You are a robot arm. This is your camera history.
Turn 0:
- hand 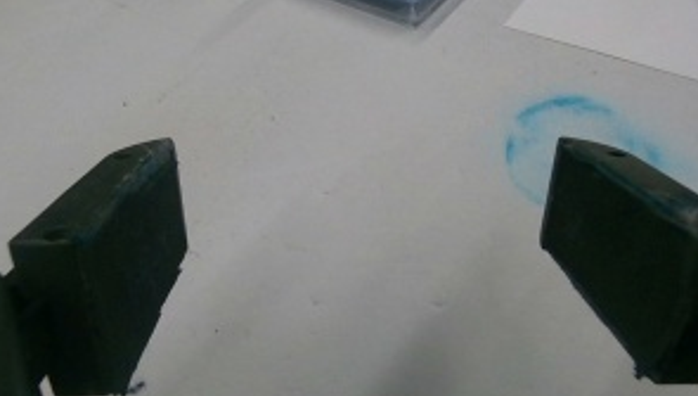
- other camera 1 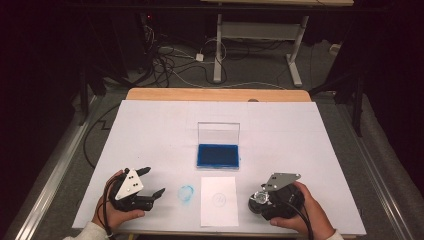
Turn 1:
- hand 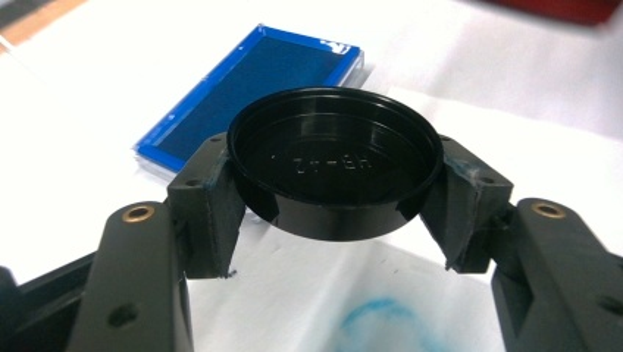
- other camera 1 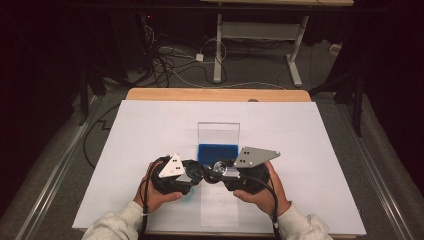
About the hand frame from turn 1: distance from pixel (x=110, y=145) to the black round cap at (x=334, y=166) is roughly 0.190 meters
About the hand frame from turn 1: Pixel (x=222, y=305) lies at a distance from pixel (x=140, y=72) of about 0.203 meters.
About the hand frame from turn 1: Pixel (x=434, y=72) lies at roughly 0.217 meters from the camera.
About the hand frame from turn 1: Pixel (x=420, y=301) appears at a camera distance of 0.136 meters.
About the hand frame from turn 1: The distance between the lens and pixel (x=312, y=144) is 0.085 meters.
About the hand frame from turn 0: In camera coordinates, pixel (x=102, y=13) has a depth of 0.273 meters.
